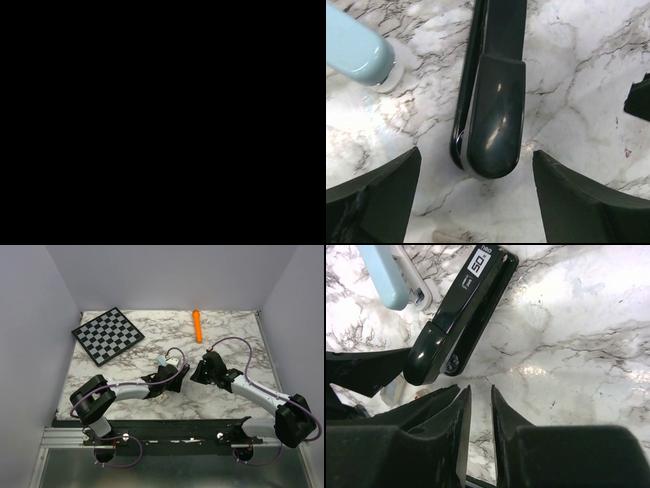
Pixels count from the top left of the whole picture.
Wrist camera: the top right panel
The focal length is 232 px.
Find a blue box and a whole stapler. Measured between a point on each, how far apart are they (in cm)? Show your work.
Blue box: pixel (337, 34), depth ≈ 11.3 cm
Whole stapler: pixel (493, 117), depth ≈ 11.2 cm
Difference in the image plane ≈ 8.8 cm
Depth difference = 11.3 - 11.2 = 0.1 cm
Total distance = √(difference in the image plane² + depth difference²) = √(8.8² + 0.1²) = 8.8 cm
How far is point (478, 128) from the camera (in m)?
0.111
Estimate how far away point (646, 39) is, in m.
0.204
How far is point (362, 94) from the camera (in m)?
0.162
